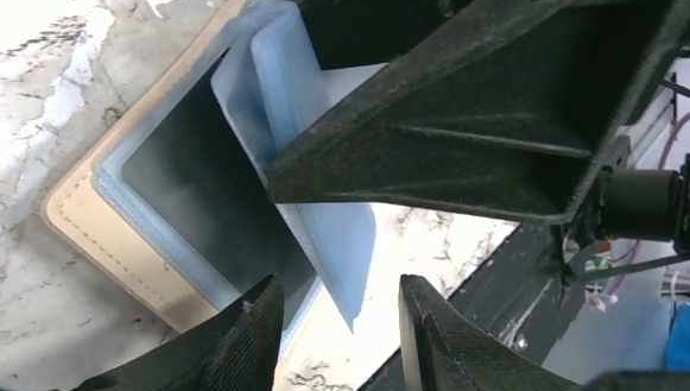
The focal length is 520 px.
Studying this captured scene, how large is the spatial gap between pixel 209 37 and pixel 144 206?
5.9cm

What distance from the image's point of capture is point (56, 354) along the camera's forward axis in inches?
5.51

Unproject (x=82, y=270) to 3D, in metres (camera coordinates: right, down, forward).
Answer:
(-0.073, 0.021, 0.144)

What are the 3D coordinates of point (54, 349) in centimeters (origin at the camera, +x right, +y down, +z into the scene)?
(-7.9, 4.2, 14.0)

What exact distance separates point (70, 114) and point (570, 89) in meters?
0.128

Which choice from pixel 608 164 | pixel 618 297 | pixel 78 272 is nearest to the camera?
pixel 78 272

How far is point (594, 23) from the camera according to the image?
109mm

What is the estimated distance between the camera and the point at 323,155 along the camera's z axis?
12.6 cm

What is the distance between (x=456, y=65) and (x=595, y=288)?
43.6 centimetres

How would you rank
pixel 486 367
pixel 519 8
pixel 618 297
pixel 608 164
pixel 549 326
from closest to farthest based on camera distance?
pixel 486 367
pixel 519 8
pixel 549 326
pixel 608 164
pixel 618 297

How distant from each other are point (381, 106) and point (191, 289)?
0.086 meters

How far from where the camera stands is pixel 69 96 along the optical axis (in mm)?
141

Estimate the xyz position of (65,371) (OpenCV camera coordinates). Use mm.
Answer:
(-77, 49, 142)

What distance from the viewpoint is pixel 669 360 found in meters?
0.752

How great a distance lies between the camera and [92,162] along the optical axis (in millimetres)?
140

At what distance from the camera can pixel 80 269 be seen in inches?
5.67

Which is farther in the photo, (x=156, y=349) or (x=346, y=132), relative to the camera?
(x=346, y=132)

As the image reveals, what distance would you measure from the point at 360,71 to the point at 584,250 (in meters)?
0.320

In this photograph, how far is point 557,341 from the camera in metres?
0.415

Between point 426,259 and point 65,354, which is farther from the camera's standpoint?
point 426,259

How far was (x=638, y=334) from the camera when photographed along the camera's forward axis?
0.630 metres

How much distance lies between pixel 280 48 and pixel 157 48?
4.0 cm

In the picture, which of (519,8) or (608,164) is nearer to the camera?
(519,8)
